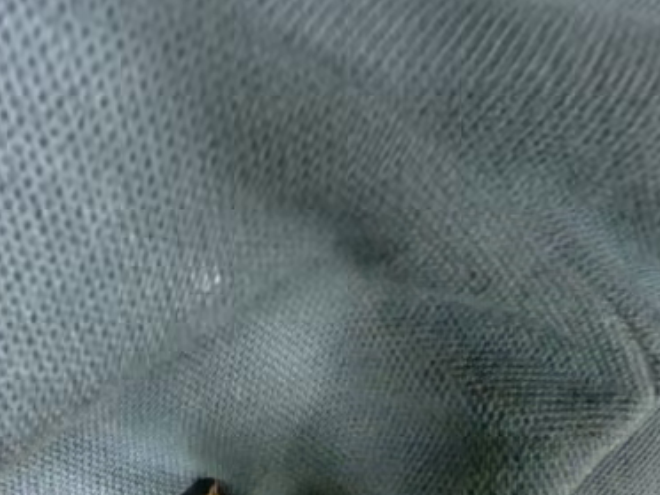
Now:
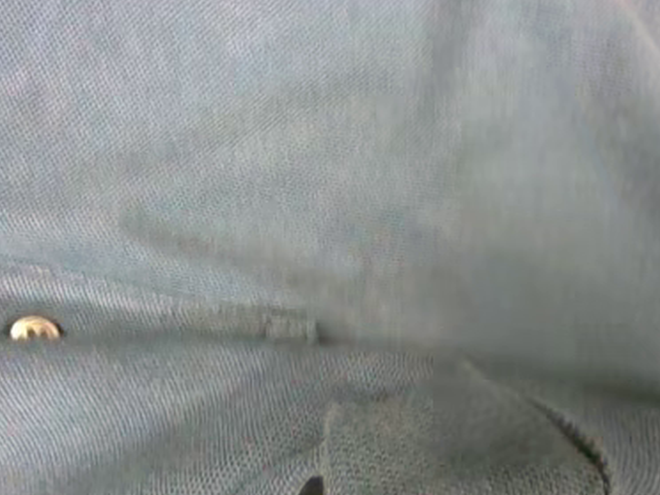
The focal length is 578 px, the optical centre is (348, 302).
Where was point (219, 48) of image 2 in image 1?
out of view
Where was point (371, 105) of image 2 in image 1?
out of view
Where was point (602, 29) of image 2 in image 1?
out of view
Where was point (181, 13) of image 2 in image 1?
out of view
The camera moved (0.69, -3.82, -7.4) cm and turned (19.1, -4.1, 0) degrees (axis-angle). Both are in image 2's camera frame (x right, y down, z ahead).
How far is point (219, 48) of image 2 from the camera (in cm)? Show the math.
In image 1: out of view, so can't triangulate
Estimated depth ≈ 14.7 cm
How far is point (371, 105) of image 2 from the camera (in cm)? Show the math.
In image 1: out of view, so can't triangulate
Estimated depth ≈ 15.3 cm
